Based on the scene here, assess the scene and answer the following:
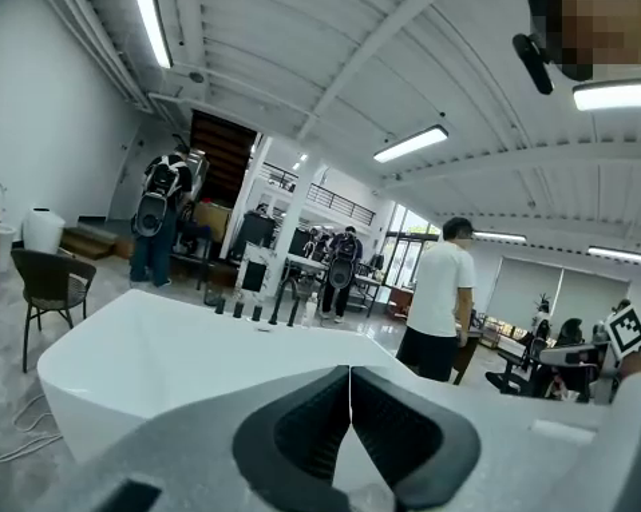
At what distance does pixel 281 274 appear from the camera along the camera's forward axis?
3427mm

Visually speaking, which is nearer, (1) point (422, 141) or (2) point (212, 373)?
(2) point (212, 373)

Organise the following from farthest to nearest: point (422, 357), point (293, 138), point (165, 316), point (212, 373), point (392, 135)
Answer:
point (293, 138) > point (392, 135) > point (422, 357) > point (165, 316) > point (212, 373)

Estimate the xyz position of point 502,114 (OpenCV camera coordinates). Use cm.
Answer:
(168.2, -142.4, 125.2)

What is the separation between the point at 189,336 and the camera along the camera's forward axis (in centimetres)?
74.8

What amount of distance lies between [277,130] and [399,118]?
1.94 m

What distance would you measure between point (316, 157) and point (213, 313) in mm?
3150

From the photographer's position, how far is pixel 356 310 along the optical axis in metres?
4.02

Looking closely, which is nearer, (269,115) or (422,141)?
(422,141)

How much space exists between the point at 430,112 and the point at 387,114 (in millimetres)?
523

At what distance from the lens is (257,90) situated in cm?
208.3

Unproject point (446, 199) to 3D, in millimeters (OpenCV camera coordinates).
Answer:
(2592, -1222, 3663)

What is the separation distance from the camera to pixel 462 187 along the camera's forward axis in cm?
293.3

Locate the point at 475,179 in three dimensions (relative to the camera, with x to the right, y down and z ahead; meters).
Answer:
(2.396, -1.255, 2.531)

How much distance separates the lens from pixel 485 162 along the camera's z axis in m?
1.92

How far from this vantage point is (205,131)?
3.31 metres

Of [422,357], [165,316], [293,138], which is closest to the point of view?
[165,316]

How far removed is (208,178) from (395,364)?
193.27 inches

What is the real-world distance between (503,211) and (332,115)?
352.4 cm

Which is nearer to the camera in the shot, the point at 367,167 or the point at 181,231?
the point at 181,231

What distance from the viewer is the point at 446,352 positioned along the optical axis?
3.608ft

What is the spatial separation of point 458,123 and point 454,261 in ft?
5.66

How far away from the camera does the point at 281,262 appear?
3382mm
